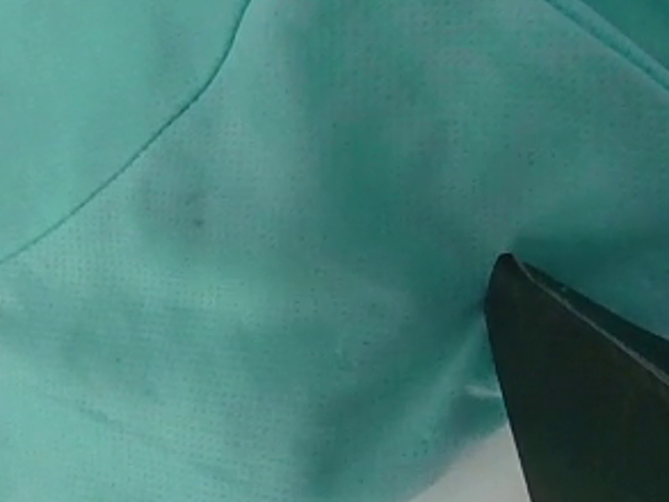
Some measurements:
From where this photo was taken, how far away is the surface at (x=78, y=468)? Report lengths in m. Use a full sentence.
Looking through the camera, the surface at (x=78, y=468) is about 0.194 m away.
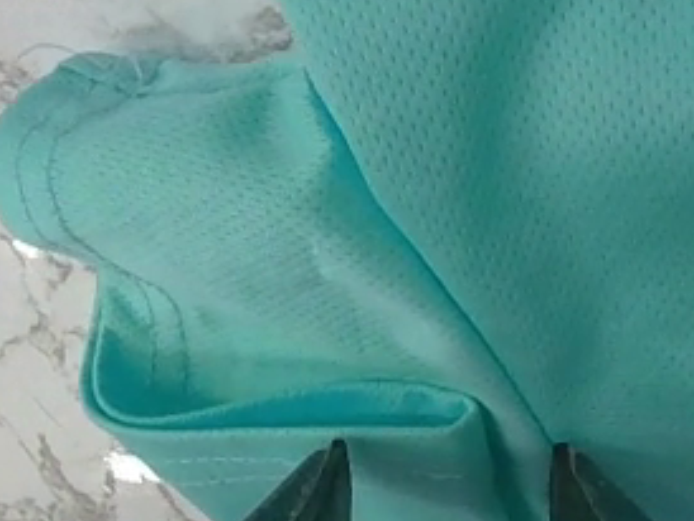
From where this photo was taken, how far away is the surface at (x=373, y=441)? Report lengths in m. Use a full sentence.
Looking through the camera, the surface at (x=373, y=441) is about 0.150 m away.
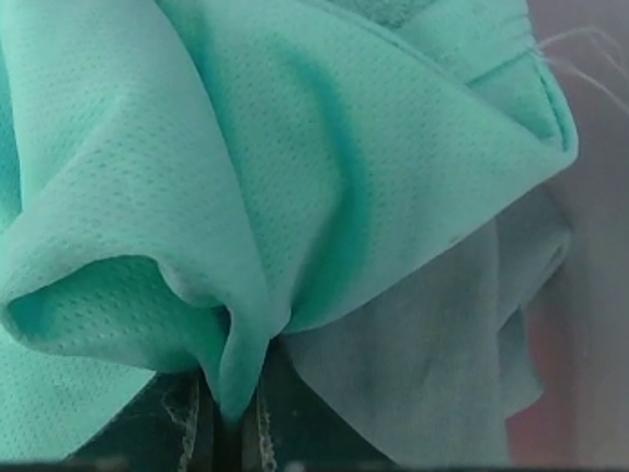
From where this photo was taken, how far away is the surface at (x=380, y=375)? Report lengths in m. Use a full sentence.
Looking through the camera, the surface at (x=380, y=375) is about 0.154 m away.
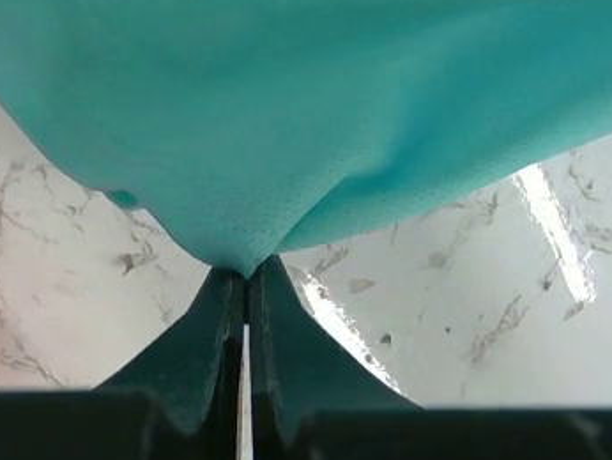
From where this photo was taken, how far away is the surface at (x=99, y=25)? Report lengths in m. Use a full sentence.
Looking through the camera, the surface at (x=99, y=25) is about 0.189 m away.
